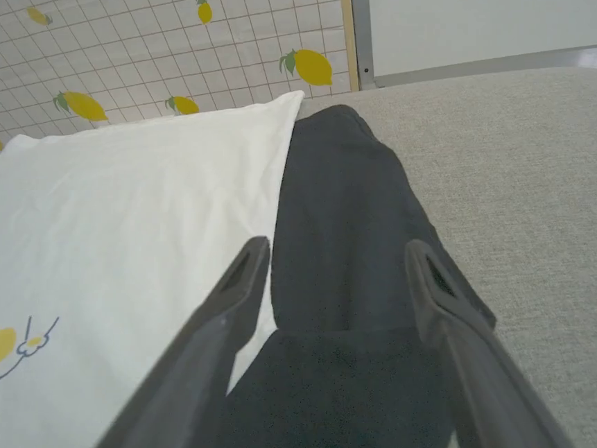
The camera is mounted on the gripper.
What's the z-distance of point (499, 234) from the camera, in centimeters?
roughly 17.8 centimeters
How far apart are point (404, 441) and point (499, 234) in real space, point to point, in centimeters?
roughly 11.6 centimeters
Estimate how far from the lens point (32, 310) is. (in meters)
roughly 0.206 meters
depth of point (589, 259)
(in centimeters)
roughly 15.8 centimeters
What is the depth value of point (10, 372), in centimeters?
roughly 18.0 centimeters
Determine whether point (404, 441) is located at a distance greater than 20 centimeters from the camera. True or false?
false
